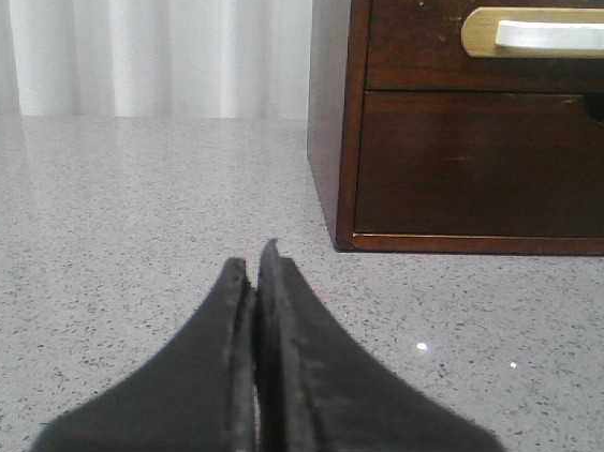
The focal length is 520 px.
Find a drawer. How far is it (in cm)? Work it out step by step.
Pixel: (486, 164)
Edge pixels: (478, 235), (482, 94)
Apparent size = √((482 − 478)² + (235 − 94)²) = 141 px
Real size ≈ 9.9 cm
Distance = focal length × real size ÷ apparent size = 520 × 9.9 ÷ 141 = 36.5 cm
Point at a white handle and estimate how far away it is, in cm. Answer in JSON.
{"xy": [514, 33], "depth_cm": 30.3}
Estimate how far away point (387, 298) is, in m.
0.318
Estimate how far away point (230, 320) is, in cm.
8.3
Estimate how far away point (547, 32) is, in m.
0.291
